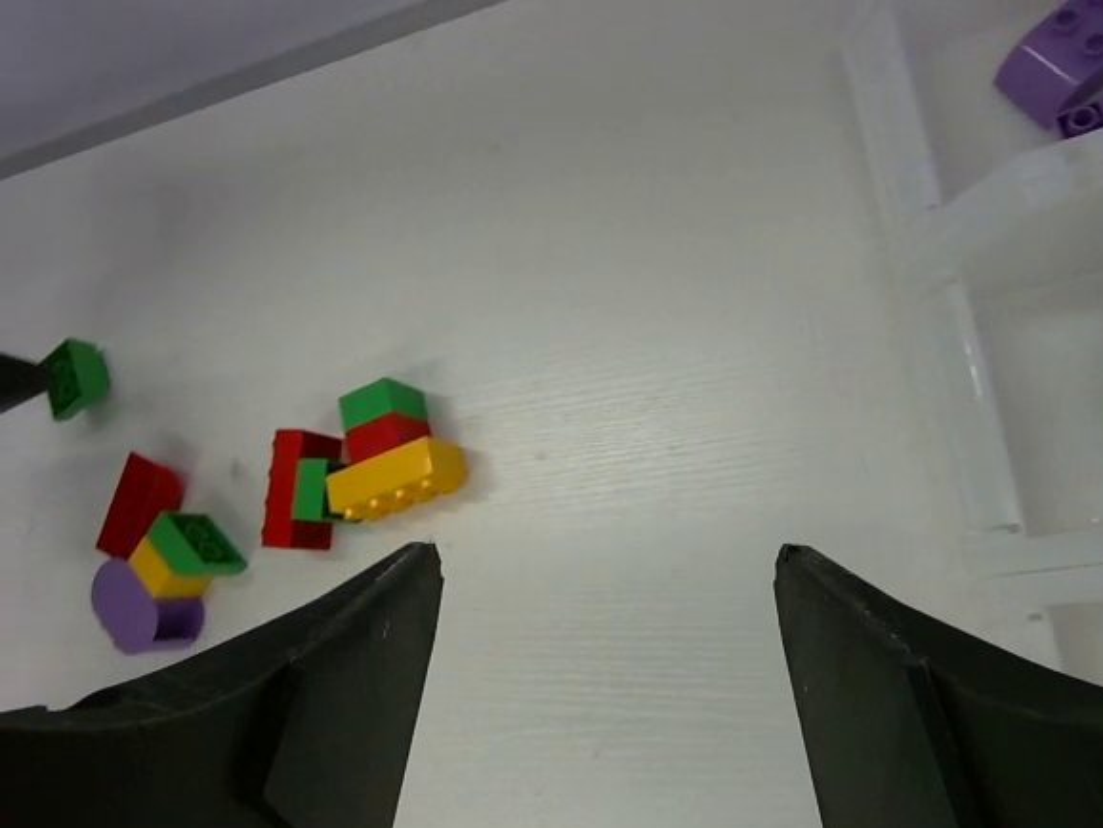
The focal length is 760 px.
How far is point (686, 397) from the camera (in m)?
0.35
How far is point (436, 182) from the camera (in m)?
0.42
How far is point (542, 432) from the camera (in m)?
0.38
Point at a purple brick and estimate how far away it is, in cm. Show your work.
Location: (138, 621)
Edges: (93, 589), (194, 642)
Size in pixels = sqrt((194 - 93)^2 + (642 - 589)^2) = 114 px
Real size ≈ 6.6 cm
Depth = focal length * real size / size in pixels = 760 * 6.6 / 114 = 44.0 cm
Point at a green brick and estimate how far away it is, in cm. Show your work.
Location: (384, 395)
Edges: (339, 407), (425, 397)
Size in pixels = sqrt((425 - 339)^2 + (407 - 397)^2) = 87 px
Real size ≈ 4.3 cm
Depth = focal length * real size / size in pixels = 760 * 4.3 / 87 = 37.6 cm
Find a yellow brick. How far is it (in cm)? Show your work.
Location: (426, 468)
Edges: (330, 506), (461, 455)
Size in pixels = sqrt((461 - 330)^2 + (506 - 455)^2) = 141 px
Real size ≈ 7.1 cm
Depth = focal length * real size / size in pixels = 760 * 7.1 / 141 = 38.3 cm
